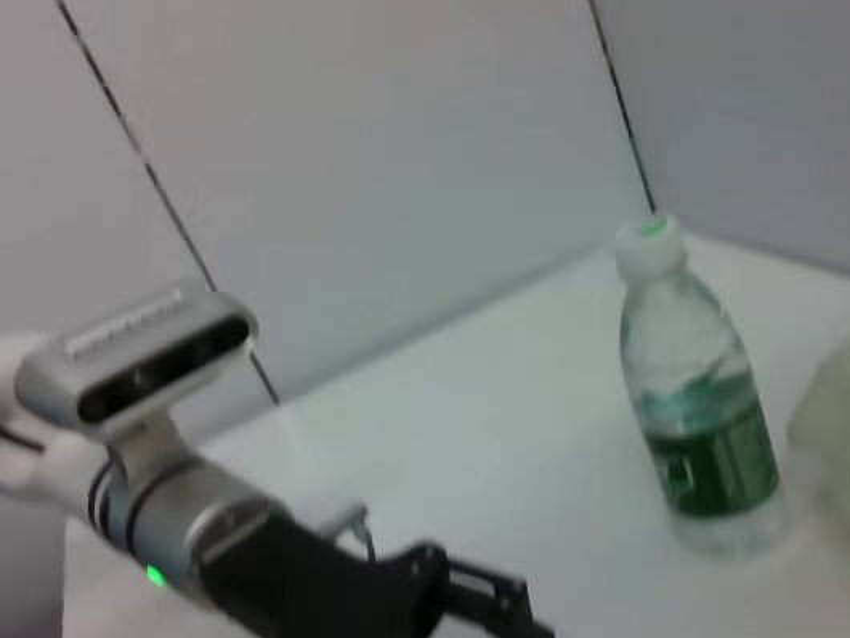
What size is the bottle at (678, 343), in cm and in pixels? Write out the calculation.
Physical size ≈ 17.7 cm
Edges: (644, 221), (739, 556)
Size in the image = √((739 − 644)² + (556 − 221)²) = 348 px
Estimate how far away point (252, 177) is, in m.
0.808
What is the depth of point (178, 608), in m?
0.624
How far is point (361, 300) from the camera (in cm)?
87.4
